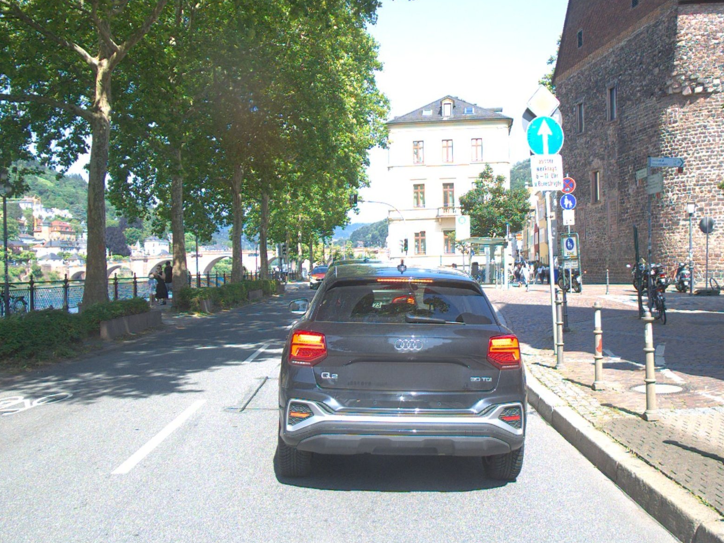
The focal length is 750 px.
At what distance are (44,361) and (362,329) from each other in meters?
9.86

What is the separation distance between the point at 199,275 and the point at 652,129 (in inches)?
1040

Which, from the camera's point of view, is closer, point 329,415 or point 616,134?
point 329,415

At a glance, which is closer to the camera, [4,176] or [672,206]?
[4,176]

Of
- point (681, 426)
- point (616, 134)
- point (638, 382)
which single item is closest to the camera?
point (681, 426)

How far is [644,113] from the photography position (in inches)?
1642

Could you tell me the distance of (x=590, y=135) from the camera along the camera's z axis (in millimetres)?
49036

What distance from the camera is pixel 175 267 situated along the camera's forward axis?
1075 inches

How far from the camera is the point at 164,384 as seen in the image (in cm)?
1001

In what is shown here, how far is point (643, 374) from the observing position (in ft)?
28.8

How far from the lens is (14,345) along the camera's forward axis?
1226cm

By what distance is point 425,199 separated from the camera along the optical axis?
226 feet

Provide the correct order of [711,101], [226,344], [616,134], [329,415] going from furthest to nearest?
[616,134]
[711,101]
[226,344]
[329,415]

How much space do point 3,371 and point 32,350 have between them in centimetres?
98

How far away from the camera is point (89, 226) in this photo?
18.9 meters

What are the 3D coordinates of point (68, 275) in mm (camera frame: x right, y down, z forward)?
(-9707, 133, 25034)

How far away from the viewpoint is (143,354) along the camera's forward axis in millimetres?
14406

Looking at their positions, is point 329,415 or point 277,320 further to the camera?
point 277,320

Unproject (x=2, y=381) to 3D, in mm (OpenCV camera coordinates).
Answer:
(-5272, 1542, 11135)

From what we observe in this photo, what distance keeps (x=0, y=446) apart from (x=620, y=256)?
140 ft

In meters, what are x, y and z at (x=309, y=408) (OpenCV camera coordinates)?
(-0.34, 0.86, 4.91)

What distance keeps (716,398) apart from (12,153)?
74.7 ft

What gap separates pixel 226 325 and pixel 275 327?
2.36 metres
